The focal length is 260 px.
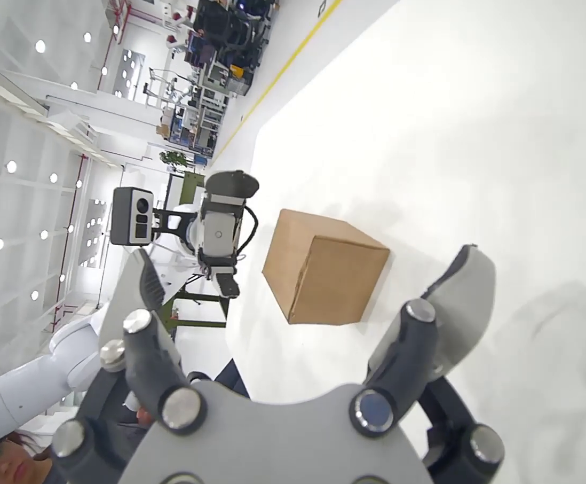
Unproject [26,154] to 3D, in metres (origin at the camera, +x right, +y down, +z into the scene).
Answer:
(-5.362, -1.744, 4.618)

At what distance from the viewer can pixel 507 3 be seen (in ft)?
0.526

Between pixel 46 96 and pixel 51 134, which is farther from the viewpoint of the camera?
pixel 51 134

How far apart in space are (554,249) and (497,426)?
0.107 m

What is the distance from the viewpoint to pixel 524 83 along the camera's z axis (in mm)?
150

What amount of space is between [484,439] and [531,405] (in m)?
0.104

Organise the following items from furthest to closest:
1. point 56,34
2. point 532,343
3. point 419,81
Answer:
point 56,34
point 419,81
point 532,343

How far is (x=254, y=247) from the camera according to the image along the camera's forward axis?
597 millimetres

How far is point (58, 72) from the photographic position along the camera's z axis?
15.181 ft

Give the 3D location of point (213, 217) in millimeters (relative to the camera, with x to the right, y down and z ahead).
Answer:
(-98, -29, 308)

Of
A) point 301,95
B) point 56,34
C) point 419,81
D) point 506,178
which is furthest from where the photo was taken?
point 56,34

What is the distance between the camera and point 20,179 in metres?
4.578

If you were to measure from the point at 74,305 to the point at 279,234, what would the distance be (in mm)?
7306

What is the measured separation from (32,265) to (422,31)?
24.612 feet

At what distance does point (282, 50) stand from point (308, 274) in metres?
3.195

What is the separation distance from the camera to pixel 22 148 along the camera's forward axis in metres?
4.502

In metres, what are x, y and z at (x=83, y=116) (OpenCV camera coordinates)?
(-4.368, -2.595, 4.897)

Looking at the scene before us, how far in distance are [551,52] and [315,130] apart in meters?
0.305

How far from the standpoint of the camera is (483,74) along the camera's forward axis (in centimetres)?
17.6

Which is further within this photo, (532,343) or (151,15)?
(151,15)

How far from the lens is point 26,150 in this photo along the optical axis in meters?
4.605

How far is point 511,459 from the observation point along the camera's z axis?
13.0cm

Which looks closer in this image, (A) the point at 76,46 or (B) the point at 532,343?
(B) the point at 532,343
